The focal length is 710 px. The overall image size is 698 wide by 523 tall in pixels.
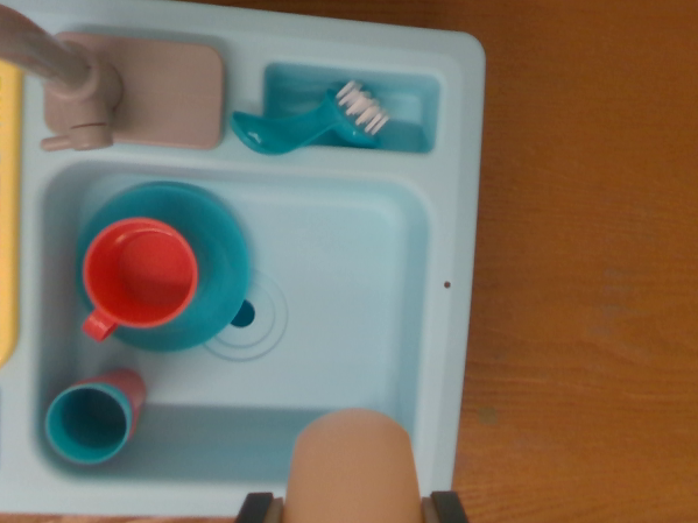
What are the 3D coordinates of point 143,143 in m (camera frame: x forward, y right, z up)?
(0.350, -0.100, 0.057)

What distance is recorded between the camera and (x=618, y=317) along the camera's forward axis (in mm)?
495

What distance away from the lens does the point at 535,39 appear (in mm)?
470

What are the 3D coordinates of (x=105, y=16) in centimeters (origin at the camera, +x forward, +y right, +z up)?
(35.6, -11.9, 12.0)

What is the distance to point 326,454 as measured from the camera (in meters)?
0.154

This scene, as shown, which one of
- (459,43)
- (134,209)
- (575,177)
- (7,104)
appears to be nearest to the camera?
(7,104)

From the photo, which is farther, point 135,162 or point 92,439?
point 92,439

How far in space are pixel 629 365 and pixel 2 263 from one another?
0.401 metres

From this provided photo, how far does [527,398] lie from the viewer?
49.5cm

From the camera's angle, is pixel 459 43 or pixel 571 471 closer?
pixel 459 43

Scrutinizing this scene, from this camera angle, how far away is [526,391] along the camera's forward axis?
49.4cm

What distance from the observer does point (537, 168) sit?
0.478 metres

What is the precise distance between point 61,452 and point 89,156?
0.152 metres

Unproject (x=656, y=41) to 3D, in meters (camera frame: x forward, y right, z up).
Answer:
(0.476, 0.203, 0.145)

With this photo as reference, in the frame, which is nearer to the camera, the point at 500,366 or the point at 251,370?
the point at 251,370

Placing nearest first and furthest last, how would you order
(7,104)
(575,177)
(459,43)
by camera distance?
(7,104) < (459,43) < (575,177)

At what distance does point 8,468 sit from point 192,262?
142 millimetres

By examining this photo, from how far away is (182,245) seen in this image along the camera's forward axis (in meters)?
0.418

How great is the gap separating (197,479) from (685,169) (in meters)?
0.374

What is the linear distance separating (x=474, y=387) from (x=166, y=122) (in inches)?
10.80

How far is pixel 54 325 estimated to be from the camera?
1.271 feet

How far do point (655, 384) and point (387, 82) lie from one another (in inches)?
11.51

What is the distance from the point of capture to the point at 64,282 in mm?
397
